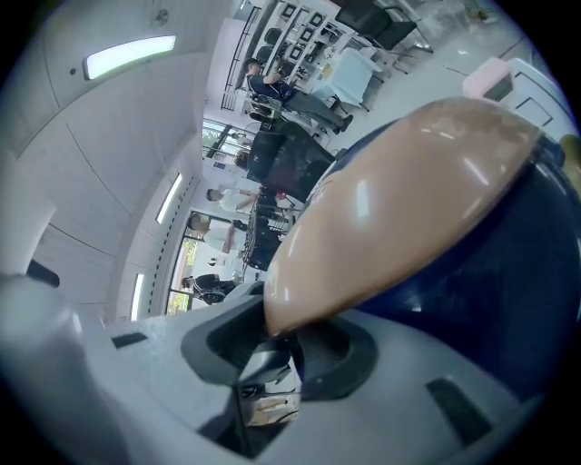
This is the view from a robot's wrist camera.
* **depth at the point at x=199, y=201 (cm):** 397
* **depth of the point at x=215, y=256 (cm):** 392
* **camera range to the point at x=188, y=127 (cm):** 242
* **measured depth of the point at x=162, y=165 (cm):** 207
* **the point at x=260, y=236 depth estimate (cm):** 120
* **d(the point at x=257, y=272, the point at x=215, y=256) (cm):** 140
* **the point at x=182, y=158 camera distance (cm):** 278
